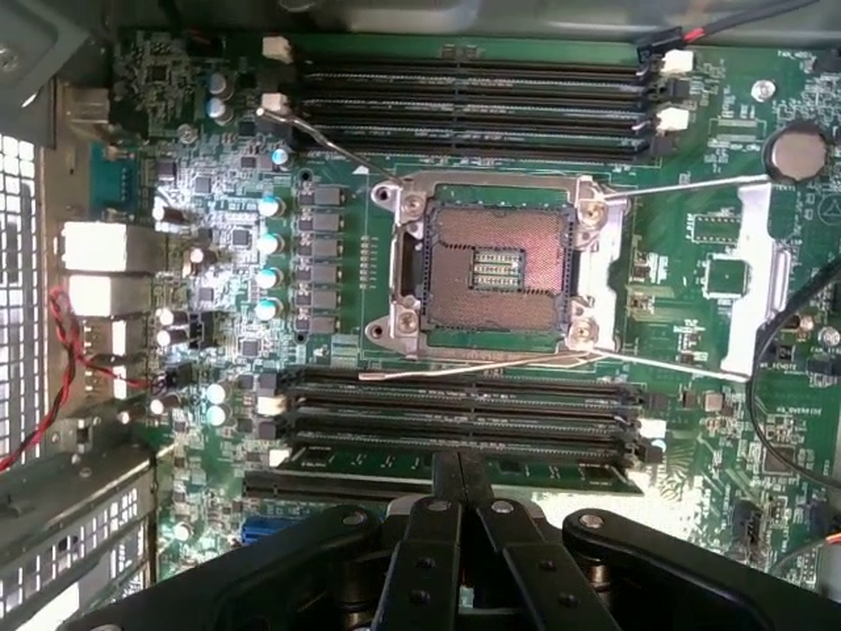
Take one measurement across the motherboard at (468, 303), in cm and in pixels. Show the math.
Actual size ≈ 23.4 cm
Endpoints: (74, 303), (785, 303)
Size in pixels = 785 − 74 = 711 px
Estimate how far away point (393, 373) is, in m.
0.19
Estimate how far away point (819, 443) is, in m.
0.20
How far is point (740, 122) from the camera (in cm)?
19.7
